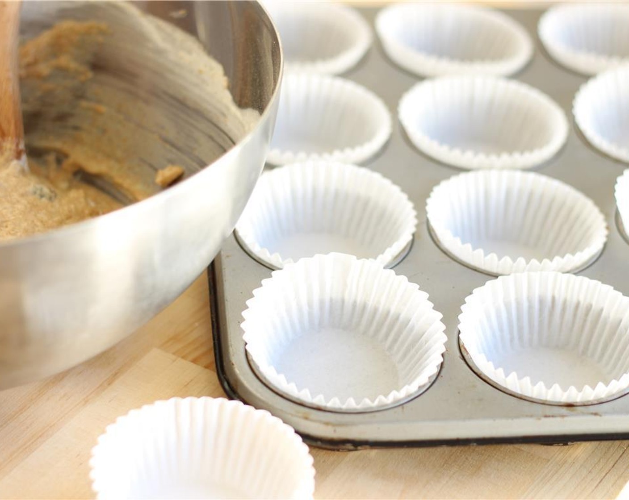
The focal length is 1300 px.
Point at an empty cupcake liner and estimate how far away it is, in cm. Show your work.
Position in the image: (343, 335)
Opposite edges: (243, 315), (443, 352)
Span in the image = sqrt((443 - 243)^2 + (352 - 315)^2) = 203 px
Physical span: about 7.0 cm
Distance from the camera = focal length * physical span / span in the image = 1300 * 7.0 / 203 = 44.8 cm
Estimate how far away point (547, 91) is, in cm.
58.2
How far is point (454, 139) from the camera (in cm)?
58.5
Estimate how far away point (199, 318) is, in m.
0.463
